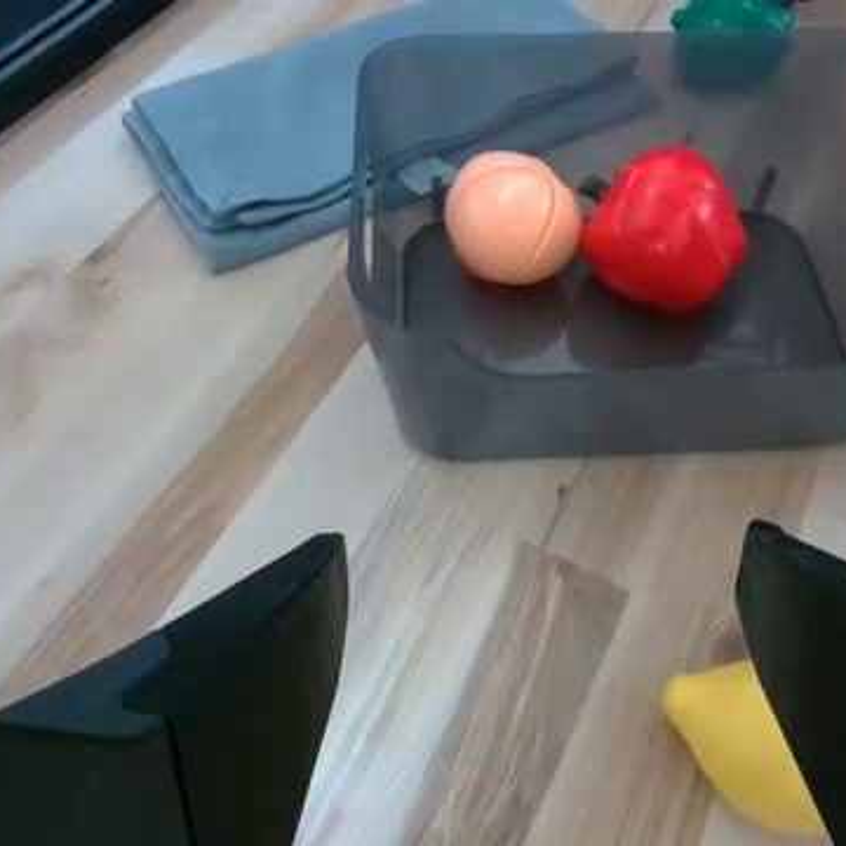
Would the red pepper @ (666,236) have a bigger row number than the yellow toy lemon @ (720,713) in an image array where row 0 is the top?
no
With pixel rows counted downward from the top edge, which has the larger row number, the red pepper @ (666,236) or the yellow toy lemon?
the yellow toy lemon
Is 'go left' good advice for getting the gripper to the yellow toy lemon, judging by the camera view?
no
